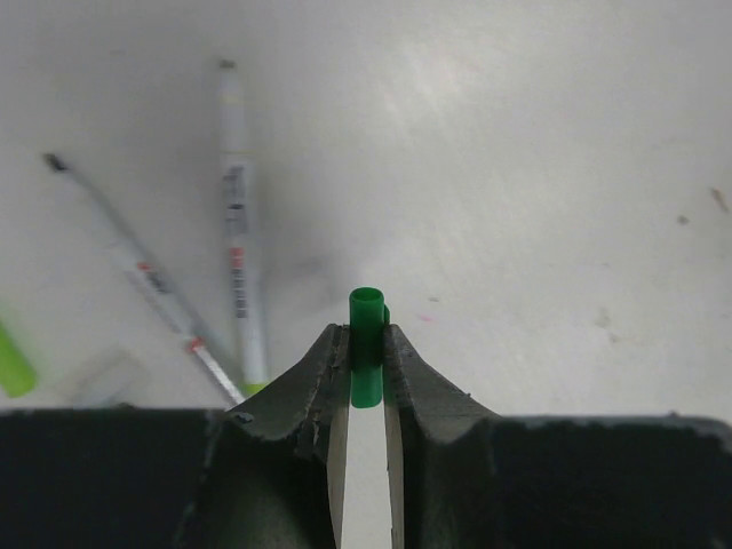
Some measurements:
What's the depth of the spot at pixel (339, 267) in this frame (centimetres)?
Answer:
About 18.1 centimetres.
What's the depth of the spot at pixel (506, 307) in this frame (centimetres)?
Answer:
About 19.7 centimetres.
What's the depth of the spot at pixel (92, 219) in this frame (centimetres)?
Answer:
About 16.4 centimetres.
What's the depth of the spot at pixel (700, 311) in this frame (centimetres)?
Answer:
About 20.8 centimetres.
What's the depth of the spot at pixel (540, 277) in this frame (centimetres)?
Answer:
About 19.2 centimetres.
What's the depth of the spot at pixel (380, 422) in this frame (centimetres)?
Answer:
About 21.7 centimetres.
